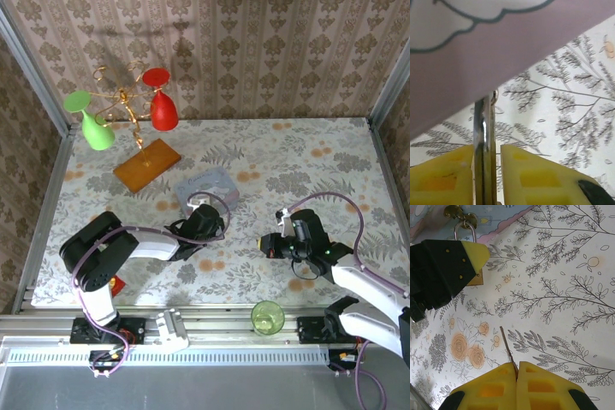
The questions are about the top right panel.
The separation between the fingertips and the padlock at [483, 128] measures 24 mm.
